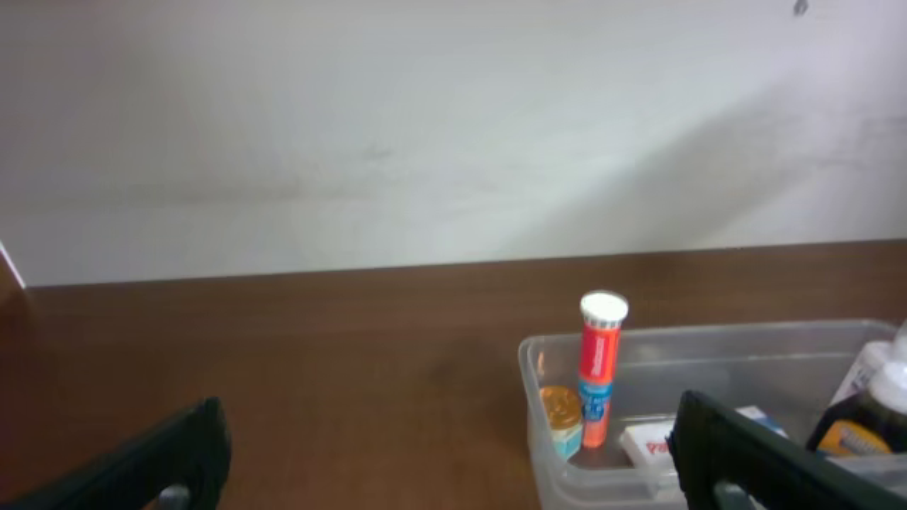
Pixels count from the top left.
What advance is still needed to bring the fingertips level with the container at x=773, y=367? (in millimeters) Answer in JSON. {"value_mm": 241}
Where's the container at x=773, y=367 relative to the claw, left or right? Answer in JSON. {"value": "right"}
